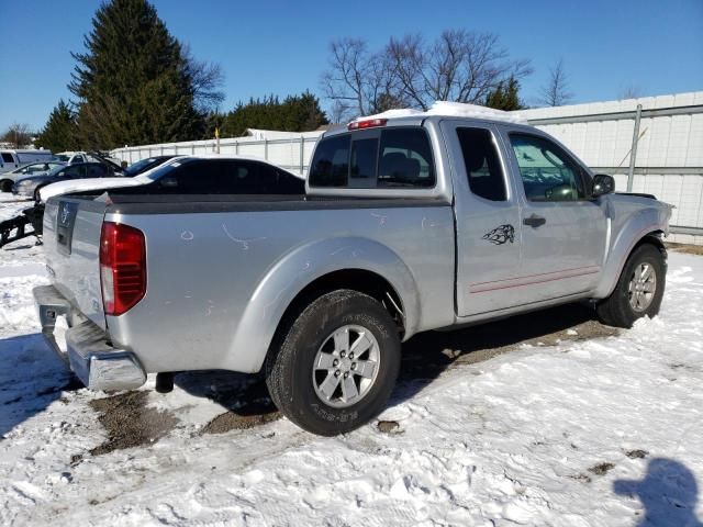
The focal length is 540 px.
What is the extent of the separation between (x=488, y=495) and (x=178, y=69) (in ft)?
193

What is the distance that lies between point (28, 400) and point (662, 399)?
438cm

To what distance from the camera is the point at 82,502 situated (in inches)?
102

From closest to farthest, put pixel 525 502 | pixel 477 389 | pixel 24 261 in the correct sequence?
pixel 525 502 < pixel 477 389 < pixel 24 261

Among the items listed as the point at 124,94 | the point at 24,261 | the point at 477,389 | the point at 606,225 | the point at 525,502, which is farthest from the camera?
the point at 124,94

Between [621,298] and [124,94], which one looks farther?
[124,94]

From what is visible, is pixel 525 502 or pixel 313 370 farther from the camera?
pixel 313 370

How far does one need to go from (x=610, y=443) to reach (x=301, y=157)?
16.7 meters

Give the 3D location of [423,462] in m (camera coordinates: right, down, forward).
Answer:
(0.39, 1.07, 2.88)

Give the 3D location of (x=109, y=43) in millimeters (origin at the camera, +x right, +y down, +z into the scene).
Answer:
(-24385, -22174, 54000)

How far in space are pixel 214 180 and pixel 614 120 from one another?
8.61 m

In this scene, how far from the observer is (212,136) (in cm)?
5219

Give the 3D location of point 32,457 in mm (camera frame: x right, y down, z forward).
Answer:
(-1769, 1075, 2973)

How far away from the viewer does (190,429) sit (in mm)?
3336

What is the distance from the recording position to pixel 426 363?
4.45 meters

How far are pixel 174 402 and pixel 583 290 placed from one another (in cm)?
350

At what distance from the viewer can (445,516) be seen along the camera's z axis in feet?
8.06

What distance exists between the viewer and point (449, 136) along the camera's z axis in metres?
3.78

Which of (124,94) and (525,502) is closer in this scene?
(525,502)

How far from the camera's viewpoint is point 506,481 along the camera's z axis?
272cm

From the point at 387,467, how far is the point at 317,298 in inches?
39.3

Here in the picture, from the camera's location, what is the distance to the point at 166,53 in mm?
54281

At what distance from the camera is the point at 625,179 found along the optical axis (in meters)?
11.7
